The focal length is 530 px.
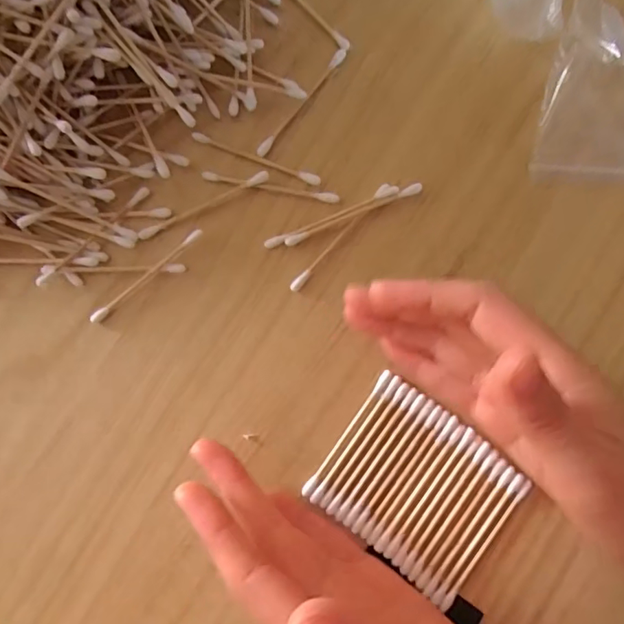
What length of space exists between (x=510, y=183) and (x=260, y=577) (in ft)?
0.70

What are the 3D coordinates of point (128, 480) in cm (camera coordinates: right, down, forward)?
(-8.9, 8.2, 25.9)

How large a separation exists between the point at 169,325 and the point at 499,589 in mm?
201

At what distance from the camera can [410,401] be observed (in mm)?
255

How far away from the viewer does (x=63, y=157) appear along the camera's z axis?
272mm

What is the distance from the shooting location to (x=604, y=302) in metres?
0.26

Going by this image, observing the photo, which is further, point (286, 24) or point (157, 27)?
point (286, 24)

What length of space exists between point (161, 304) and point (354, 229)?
0.343 ft

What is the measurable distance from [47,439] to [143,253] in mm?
105

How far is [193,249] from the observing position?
0.27 meters

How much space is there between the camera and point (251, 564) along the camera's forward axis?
19.5 cm

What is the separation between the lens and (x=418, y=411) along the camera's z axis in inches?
10.00

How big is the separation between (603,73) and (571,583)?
24.1 centimetres

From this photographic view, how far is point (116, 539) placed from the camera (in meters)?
0.26

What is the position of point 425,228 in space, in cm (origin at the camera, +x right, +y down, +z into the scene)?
(5.7, -4.2, 26.6)

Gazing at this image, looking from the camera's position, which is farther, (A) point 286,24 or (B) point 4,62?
(A) point 286,24

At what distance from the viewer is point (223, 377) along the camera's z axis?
266 millimetres

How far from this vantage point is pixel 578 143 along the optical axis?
0.866 feet

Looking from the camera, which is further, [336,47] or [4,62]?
[336,47]

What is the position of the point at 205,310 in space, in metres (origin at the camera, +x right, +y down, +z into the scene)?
(-0.054, -0.001, 0.269)

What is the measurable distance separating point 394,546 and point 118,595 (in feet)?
0.44
